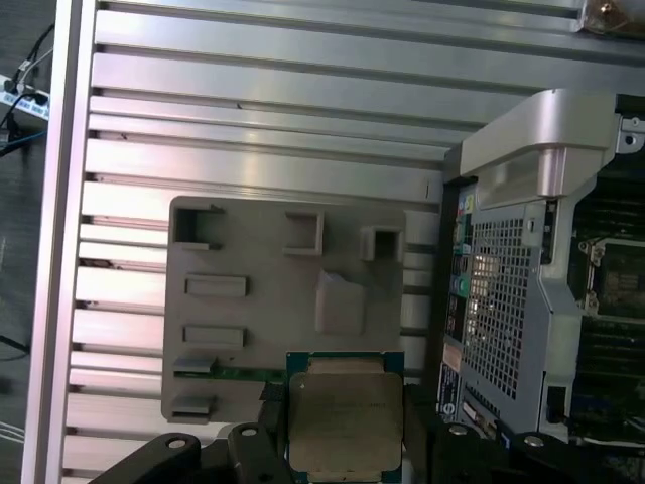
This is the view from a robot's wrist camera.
[INFO] the grey plastic tray seen at (252,292) distance to camera: 36.7 cm.
[INFO] proximity winner the chip seen at (343,408) vs the ribbed aluminium table seen at (252,101): The chip.
[INFO] depth reading for point (382,22): 37.5 cm.
[INFO] point (28,282) distance from lens: 116.1 cm.
